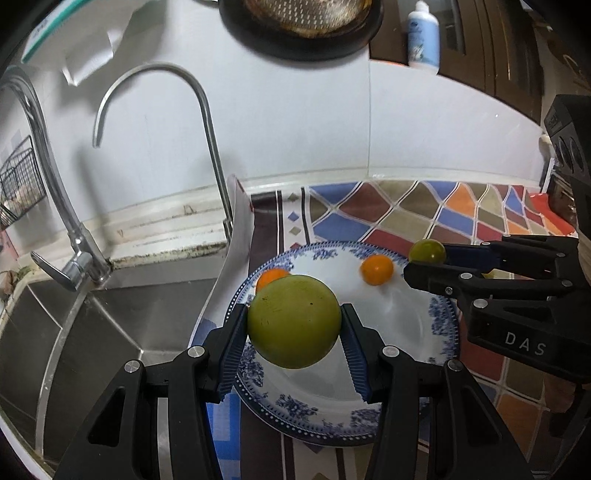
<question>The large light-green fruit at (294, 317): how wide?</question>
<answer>44 millimeters</answer>
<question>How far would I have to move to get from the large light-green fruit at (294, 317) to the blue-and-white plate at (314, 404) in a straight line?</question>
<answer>98 millimeters</answer>
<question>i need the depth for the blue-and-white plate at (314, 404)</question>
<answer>138 millimeters</answer>
